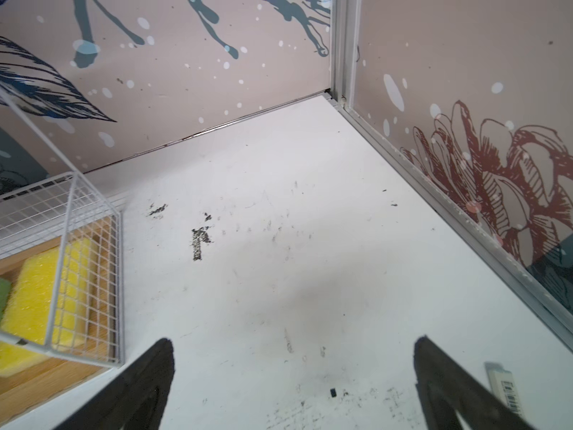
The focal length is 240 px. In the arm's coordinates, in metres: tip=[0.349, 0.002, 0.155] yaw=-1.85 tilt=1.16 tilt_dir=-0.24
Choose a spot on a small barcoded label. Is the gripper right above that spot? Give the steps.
Small barcoded label: pixel (506, 386)
Where the gripper would land: (307, 390)
Offset right in the picture ~ 0.159 m
Offset up in the picture ~ -0.001 m
Picture right, in the arm's axes = (cos(yaw), sin(yaw)) = (cos(-1.85), sin(-1.85)) = (-0.276, -0.961)
Picture up, in the arm's axes = (-sin(yaw), cos(yaw)) = (0.961, -0.276)
Move = offset right * picture right + offset up * picture up = 0.159 * (-0.276, -0.961) + (-0.001) * (0.961, -0.276) = (-0.045, -0.153) m
Target = tip + move = (0.349, 0.002) + (-0.045, -0.153) = (0.304, -0.151) m
Distance to move = sqrt((-0.045)**2 + (-0.153)**2) = 0.159 m
Lined up (within 0.02 m)? 0.159 >= 0.02, so no
